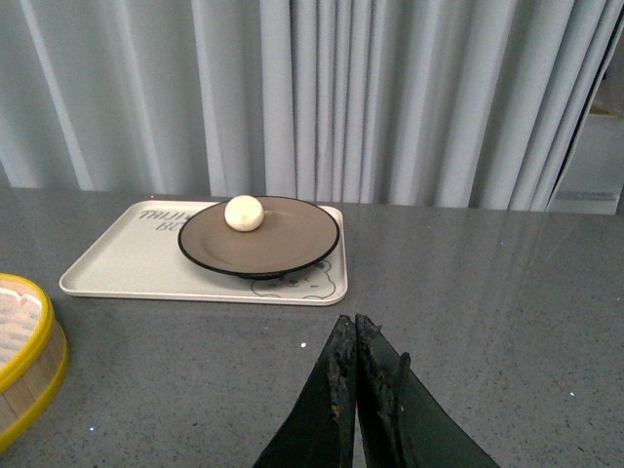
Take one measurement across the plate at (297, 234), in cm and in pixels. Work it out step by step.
Actual size: about 22.1 cm
Opposite edges: (178, 237), (338, 237)
Size in the image = 338 - 178 = 160 px
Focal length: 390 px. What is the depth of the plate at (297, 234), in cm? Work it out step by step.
Depth = focal length * actual size / size in the image = 390 * 22.1 / 160 = 53.9 cm
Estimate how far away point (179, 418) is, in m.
0.345
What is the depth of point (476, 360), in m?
0.410
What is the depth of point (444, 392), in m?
0.374
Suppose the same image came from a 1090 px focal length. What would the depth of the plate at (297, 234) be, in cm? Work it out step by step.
Depth = focal length * actual size / size in the image = 1090 * 22.1 / 160 = 150.6 cm
